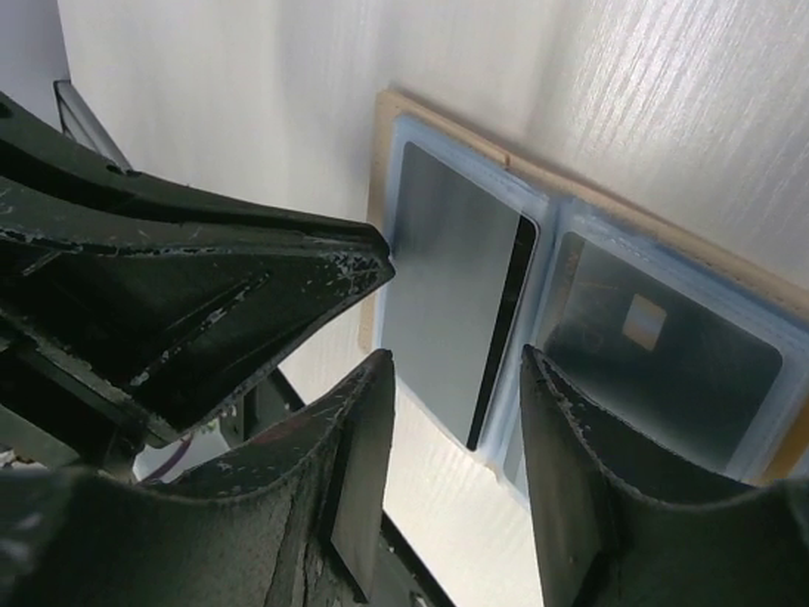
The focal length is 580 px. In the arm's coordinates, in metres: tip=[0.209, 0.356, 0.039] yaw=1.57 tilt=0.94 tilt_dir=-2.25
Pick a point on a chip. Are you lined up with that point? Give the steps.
Chip: pixel (644, 319)
Going straight down, the gripper lands at: (509, 339)
Error right in the image ≈ 0.041 m
Error up in the image ≈ 0.019 m
Image right, in the arm's axes = (cos(yaw), sin(yaw)) = (cos(1.57), sin(1.57)) = (0.001, 1.000)
Image up, in the arm's axes = (-sin(yaw), cos(yaw)) = (-1.000, 0.001)
Move = error right × image right + error up × image up = 0.041 × (0.001, 1.000) + 0.019 × (-1.000, 0.001) = (-0.019, 0.041) m
Goal = tip + move = (0.209, 0.356) + (-0.019, 0.041) = (0.190, 0.397) m
Distance to move = √((-0.019)² + 0.041²) = 0.045 m
Lined up (within 0.02 m)? 0.045 ≥ 0.02, so no
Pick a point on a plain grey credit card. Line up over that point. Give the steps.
Plain grey credit card: pixel (451, 279)
Going straight down, the gripper lands at: (509, 339)
Error right in the image ≈ -0.025 m
Error up in the image ≈ 0.010 m
Image right, in the arm's axes = (cos(yaw), sin(yaw)) = (cos(1.57), sin(1.57)) = (0.001, 1.000)
Image up, in the arm's axes = (-sin(yaw), cos(yaw)) = (-1.000, 0.001)
Move = error right × image right + error up × image up = -0.025 × (0.001, 1.000) + 0.010 × (-1.000, 0.001) = (-0.010, -0.025) m
Goal = tip + move = (0.209, 0.356) + (-0.010, -0.025) = (0.199, 0.331) m
Distance to move = √((-0.010)² + (-0.025)²) = 0.027 m
Lined up before the move (within 0.02 m)? 0.027 ≥ 0.02, so no
